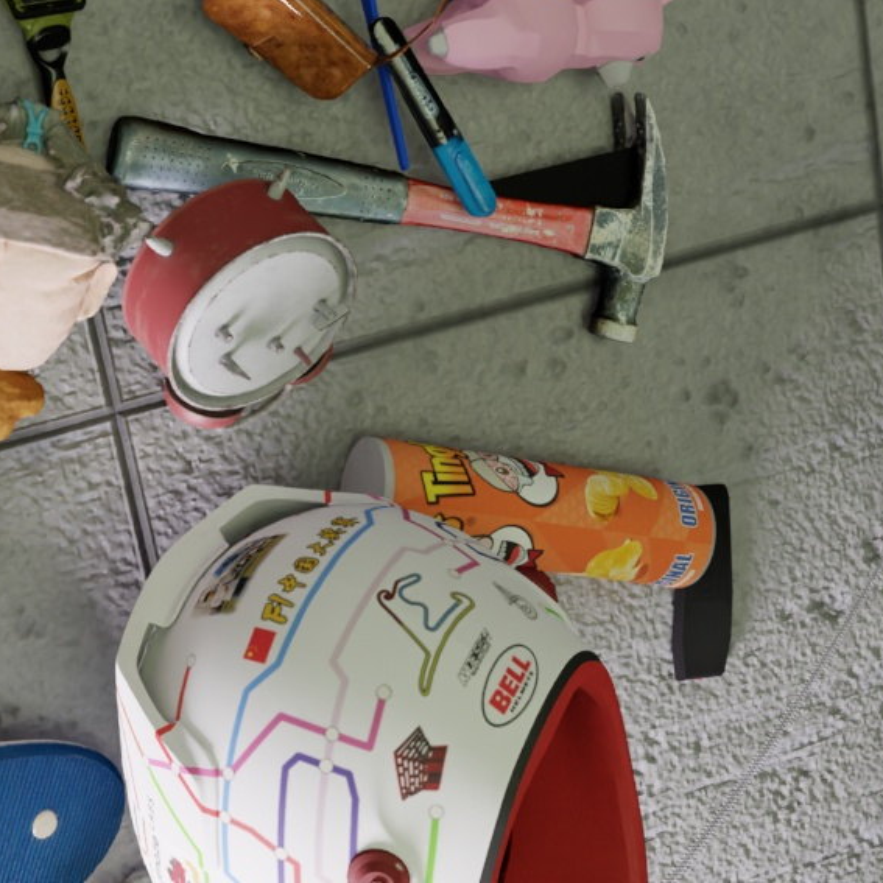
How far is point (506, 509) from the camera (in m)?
0.786
